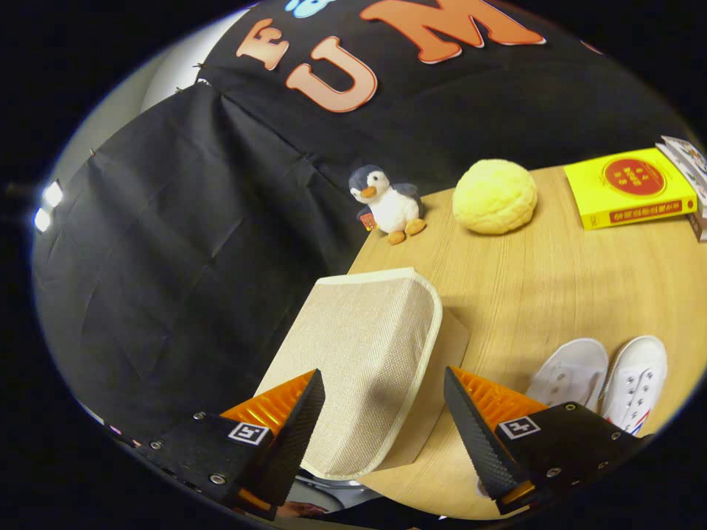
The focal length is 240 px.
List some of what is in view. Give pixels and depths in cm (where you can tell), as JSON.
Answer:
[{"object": "wooden table", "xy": [549, 287], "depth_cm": 26.7}, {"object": "yellow book", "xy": [627, 190]}, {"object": "beige fabric storage box", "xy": [365, 338], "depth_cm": 22.0}, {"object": "round yellow plush", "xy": [495, 196], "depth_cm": 34.2}, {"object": "penguin plush", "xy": [387, 202], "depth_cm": 55.8}]

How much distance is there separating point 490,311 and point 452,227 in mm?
260

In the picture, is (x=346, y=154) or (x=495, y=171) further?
(x=346, y=154)

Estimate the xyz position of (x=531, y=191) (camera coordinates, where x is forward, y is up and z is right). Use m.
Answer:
(0.314, 0.152, 0.298)

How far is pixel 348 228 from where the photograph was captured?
1.045 m

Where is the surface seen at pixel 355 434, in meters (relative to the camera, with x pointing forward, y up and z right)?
(0.159, -0.166, -0.004)

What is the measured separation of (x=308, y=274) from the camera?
1007 mm

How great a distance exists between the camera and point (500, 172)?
33.4 cm

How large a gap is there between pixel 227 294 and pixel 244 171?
0.552m

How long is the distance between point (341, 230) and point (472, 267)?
71.8 centimetres

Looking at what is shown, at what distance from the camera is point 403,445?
0.623ft

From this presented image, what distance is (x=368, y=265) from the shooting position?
671mm

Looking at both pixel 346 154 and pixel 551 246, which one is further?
pixel 346 154

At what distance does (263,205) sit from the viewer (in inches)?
35.14

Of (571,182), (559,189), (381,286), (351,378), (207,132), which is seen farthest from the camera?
(207,132)

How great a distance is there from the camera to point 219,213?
0.798m

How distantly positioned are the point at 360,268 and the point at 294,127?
68.8cm

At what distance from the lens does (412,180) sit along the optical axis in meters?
0.782
